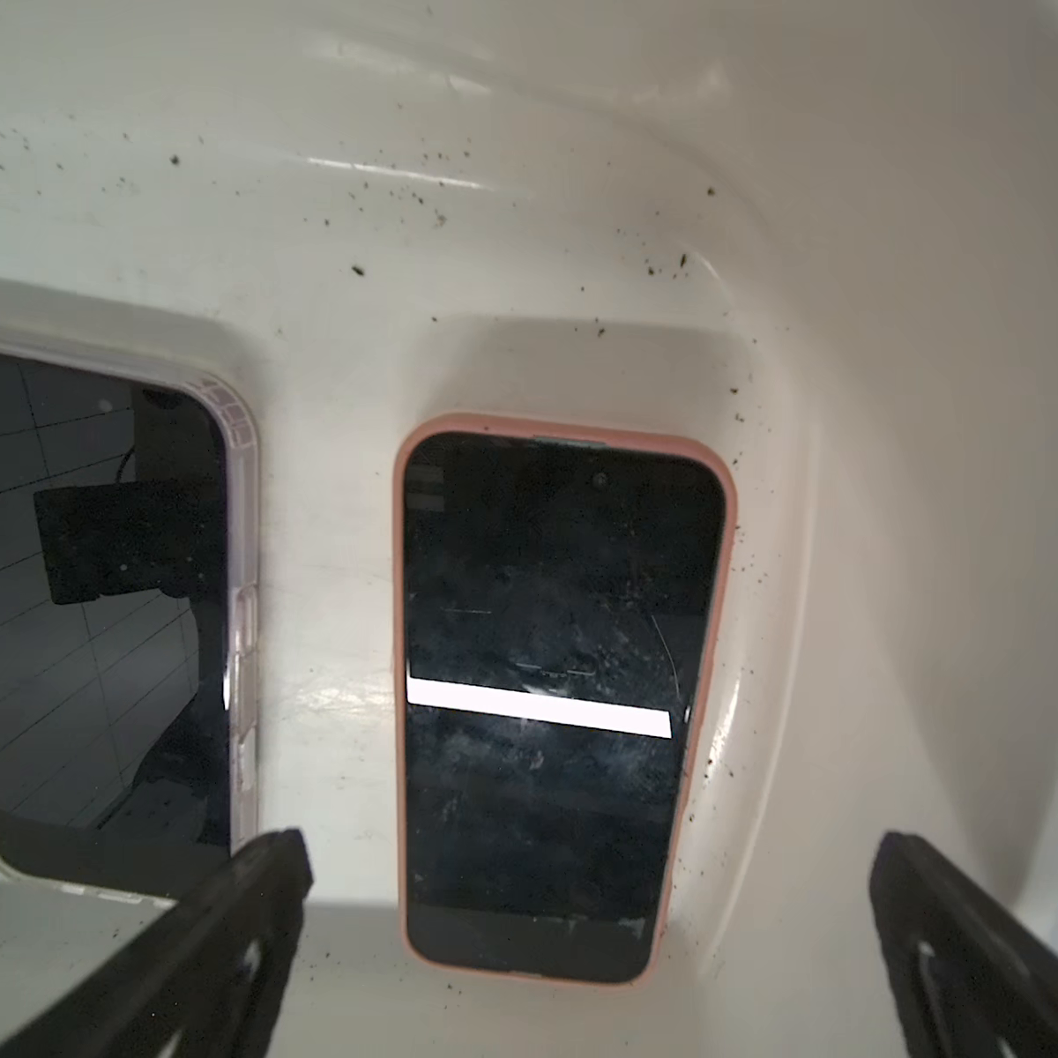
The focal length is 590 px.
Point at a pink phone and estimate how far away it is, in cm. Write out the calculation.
Pixel: (555, 704)
Edges: (397, 684), (700, 716)
Size in pixels = sqrt((700 - 397)**2 + (716 - 684)**2) = 305 px
Actual size ~ 7.6 cm
Distance = focal length * actual size / size in pixels = 590 * 7.6 / 305 = 14.7 cm
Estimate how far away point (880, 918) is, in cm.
10.0
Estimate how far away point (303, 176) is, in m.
0.127
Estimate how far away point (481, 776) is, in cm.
15.4
